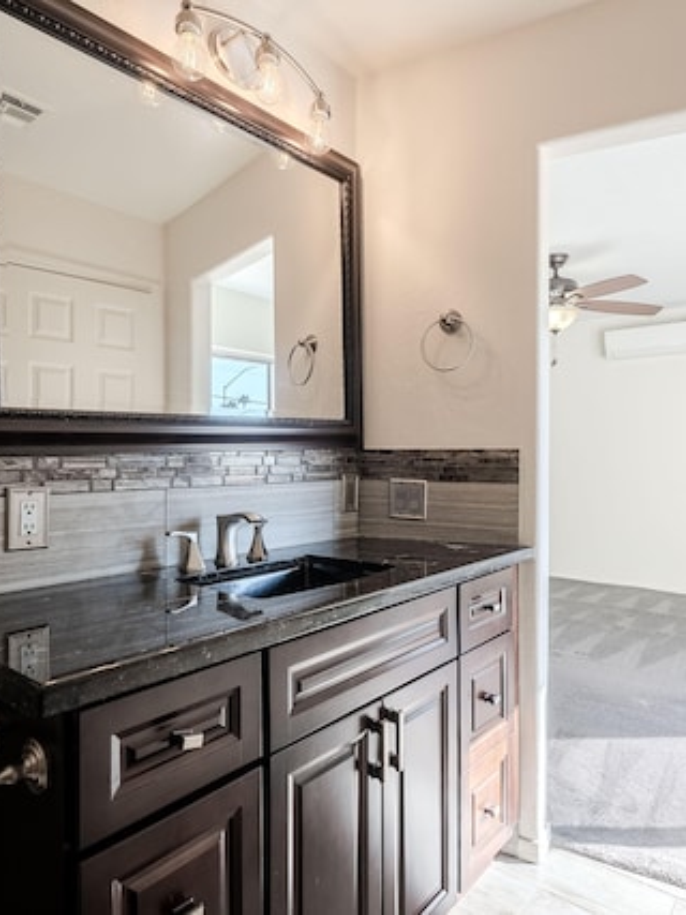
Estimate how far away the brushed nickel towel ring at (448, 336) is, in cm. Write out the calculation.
Edges: (447, 310), (447, 373)
True size ~ 19.9 cm
Apparent size = 373 - 310 = 63 px
Focal length ~ 640 px
Depth = focal length * true size / apparent size = 640 * 19.9 / 63 = 202.2 cm
